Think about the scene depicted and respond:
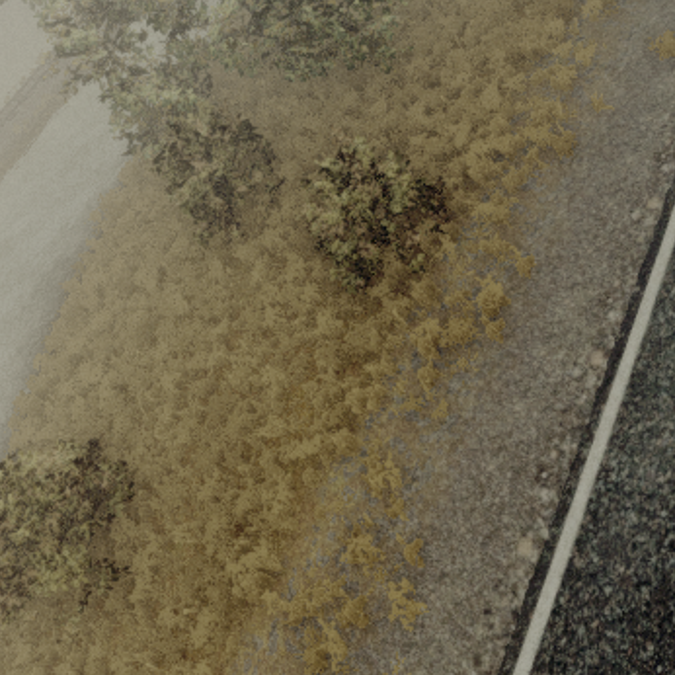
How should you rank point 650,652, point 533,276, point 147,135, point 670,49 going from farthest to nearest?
1. point 147,135
2. point 670,49
3. point 533,276
4. point 650,652

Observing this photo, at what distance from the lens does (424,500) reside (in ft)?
34.5

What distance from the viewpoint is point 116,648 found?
1191cm

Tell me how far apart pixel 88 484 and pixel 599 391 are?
8630 millimetres

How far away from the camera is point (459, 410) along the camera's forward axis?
1097cm

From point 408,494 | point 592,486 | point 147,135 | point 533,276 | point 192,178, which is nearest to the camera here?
point 592,486

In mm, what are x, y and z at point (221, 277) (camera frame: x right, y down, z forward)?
(-2941, -1524, 15366)

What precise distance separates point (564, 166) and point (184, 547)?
1016 cm

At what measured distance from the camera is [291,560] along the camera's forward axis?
36.4 ft

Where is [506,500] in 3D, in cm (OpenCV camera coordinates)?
(229, 221, 1002)

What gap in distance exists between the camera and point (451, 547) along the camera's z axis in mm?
10043

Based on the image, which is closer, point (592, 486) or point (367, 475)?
point (592, 486)

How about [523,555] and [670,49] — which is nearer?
[523,555]

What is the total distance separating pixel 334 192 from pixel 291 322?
10.7 feet

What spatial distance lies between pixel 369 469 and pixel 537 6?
1162 cm

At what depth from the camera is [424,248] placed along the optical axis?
41.7 feet

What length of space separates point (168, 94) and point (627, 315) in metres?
10.2

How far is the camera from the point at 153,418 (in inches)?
561

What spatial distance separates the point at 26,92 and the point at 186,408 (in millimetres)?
25218

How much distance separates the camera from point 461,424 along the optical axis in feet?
35.6

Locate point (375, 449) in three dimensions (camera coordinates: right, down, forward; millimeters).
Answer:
(540, 1799, 11310)

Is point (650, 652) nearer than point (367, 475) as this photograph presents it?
Yes

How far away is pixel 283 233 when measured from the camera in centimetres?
1510
